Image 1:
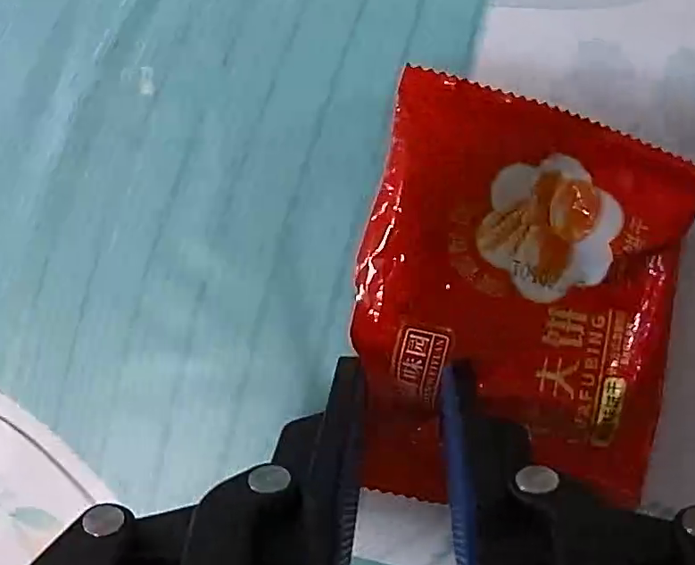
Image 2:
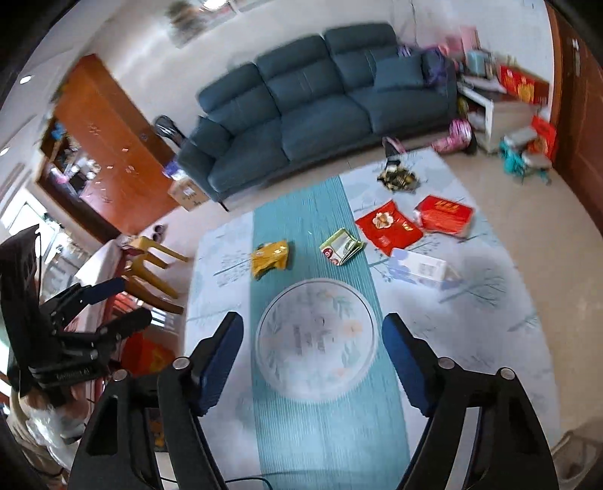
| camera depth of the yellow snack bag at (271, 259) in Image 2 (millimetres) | 448 |
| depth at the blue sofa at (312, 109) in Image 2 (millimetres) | 1461 |
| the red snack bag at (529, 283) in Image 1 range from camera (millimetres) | 101 |
